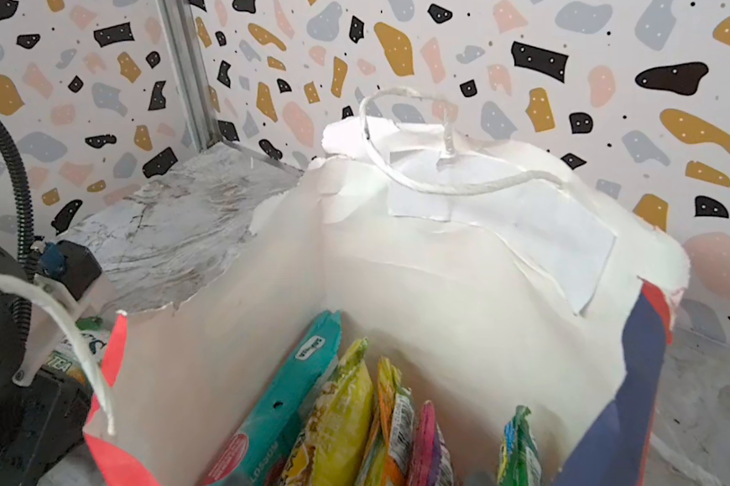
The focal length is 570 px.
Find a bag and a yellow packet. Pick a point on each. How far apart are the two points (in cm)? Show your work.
Bag: pixel (563, 311), depth ≈ 26.3 cm
Yellow packet: pixel (322, 464), depth ≈ 27.2 cm
Gap in the image plane ≈ 13.3 cm
Depth gap = 27.2 − 26.3 = 0.9 cm
Distance = √(gap in the image plane² + depth gap²) = √(13.3² + 0.9²) = 13.3 cm
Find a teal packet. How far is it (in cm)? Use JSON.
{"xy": [255, 450], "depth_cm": 28.6}
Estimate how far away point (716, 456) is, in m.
0.405
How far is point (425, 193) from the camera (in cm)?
29.0
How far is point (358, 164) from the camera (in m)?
0.305
